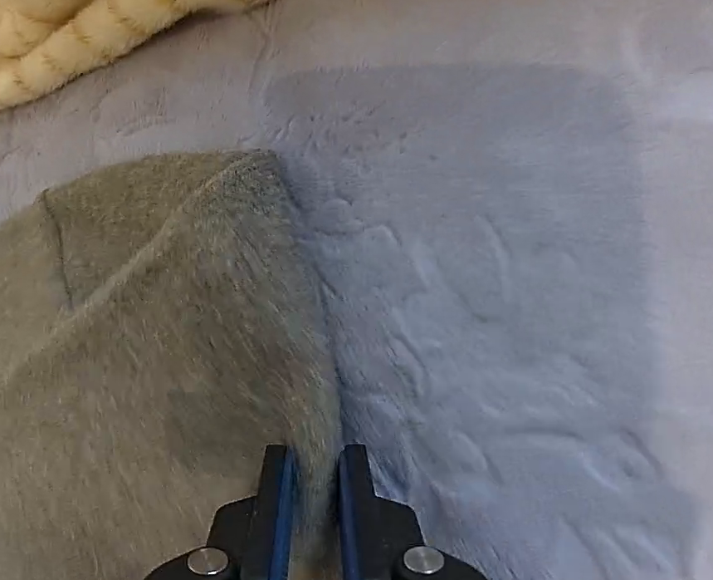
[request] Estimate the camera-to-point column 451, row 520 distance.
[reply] approximately 9.8 cm
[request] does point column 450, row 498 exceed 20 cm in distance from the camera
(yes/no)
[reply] no
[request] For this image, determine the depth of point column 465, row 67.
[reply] approximately 11.7 cm
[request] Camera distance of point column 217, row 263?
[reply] approximately 12.5 cm
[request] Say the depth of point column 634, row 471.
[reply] approximately 8.6 cm
